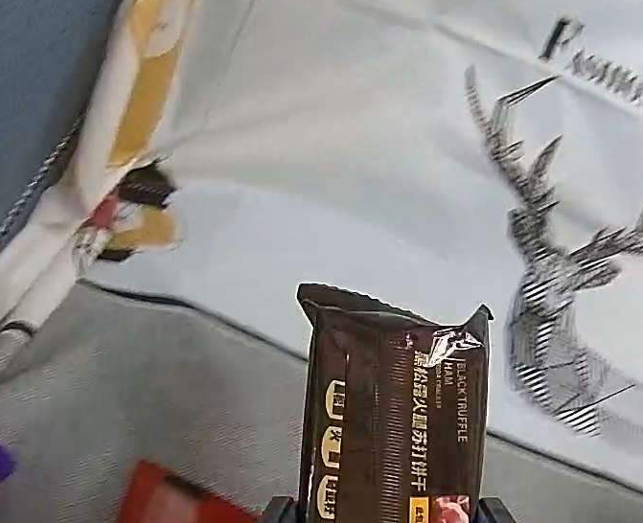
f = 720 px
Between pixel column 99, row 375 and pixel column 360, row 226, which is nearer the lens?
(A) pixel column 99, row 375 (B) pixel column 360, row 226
(A) pixel column 99, row 375

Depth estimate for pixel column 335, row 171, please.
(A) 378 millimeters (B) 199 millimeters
(A) 378 millimeters

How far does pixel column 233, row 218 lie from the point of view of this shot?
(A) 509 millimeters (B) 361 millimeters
(B) 361 millimeters

